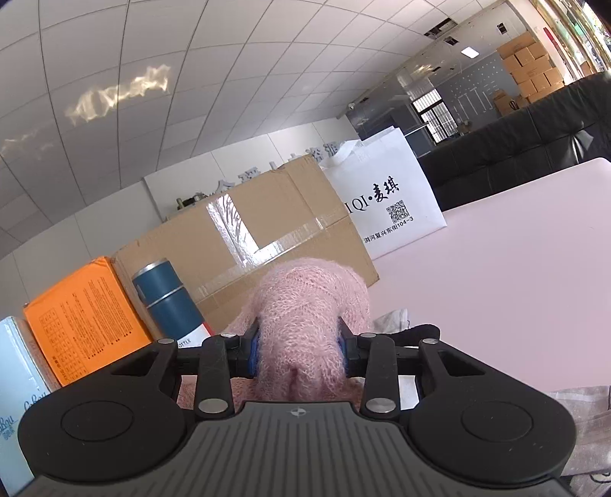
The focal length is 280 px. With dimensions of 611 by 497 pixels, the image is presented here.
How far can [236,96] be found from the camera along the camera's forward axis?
3.106 meters

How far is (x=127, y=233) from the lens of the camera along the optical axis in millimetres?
3548

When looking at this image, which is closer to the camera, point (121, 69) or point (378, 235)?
point (378, 235)

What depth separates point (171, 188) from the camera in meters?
3.904

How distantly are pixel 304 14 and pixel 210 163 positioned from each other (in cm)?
279.8

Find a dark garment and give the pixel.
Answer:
(416, 331)

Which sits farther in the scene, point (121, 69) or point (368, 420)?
point (121, 69)

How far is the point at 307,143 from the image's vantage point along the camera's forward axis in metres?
5.253

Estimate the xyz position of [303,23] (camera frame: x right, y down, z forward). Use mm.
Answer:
(76, -2308, 2165)

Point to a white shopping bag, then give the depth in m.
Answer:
(386, 198), 0.610 m

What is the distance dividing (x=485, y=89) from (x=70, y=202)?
24.504ft

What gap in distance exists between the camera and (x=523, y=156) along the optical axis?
1.022 meters

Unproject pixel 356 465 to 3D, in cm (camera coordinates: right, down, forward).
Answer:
(1.1, 3.7, 4.0)

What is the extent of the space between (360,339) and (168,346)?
6.8 centimetres

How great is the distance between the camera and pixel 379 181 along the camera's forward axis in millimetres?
595

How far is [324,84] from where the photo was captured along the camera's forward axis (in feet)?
12.754

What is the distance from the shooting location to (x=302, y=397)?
0.100 meters

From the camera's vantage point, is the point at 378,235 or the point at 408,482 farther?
the point at 378,235

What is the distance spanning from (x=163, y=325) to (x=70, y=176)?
3.257 metres
